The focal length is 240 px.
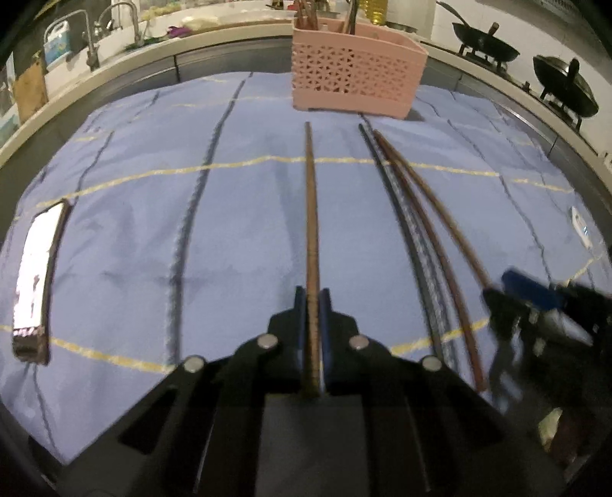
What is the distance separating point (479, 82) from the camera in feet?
1.489

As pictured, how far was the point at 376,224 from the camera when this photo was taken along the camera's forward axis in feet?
0.519

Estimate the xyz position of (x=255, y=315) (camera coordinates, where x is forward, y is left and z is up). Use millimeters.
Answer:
(118, 28, -39)

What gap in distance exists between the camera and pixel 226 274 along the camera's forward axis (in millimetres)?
126

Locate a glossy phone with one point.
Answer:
[34, 275]

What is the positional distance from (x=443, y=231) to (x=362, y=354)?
5.18 inches

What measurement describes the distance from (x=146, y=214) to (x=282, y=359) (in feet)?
0.475

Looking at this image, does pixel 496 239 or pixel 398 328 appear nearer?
pixel 398 328

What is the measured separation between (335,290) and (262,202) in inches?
3.05

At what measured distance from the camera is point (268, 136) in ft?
0.678

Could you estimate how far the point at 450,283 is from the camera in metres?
0.137

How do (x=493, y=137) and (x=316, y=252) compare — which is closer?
(x=316, y=252)

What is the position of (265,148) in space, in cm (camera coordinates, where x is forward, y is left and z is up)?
(19.5, 3.9, 8.2)

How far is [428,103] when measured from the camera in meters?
0.339

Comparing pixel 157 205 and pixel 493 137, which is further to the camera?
pixel 493 137

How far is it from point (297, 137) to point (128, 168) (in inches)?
6.75

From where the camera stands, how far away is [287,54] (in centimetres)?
53.9

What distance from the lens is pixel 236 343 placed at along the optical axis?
109 millimetres

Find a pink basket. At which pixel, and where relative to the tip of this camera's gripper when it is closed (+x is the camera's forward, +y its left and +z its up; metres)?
(352, 72), offset (0.081, -0.048, 0.223)

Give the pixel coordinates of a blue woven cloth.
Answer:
(237, 213)
